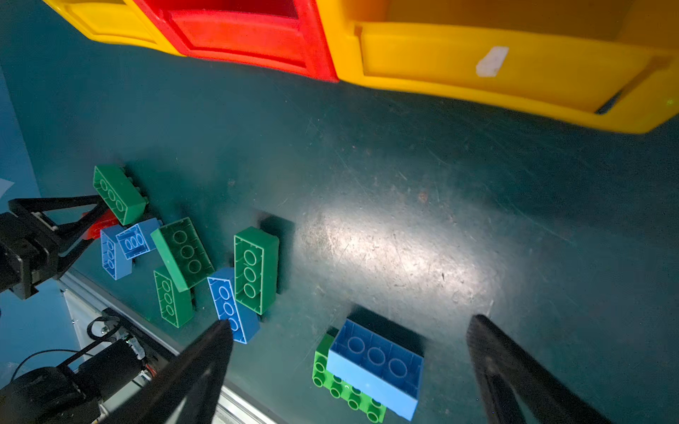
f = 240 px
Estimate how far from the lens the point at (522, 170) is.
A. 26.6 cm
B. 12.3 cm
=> B
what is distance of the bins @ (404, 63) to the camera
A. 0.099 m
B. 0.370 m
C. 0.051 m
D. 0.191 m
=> A
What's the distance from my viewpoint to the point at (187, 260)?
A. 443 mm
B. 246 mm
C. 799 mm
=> B
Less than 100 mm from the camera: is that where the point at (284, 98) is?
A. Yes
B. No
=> B
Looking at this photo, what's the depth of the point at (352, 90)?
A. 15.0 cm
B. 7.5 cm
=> A
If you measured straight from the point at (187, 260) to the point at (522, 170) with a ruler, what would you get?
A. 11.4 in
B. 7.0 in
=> A
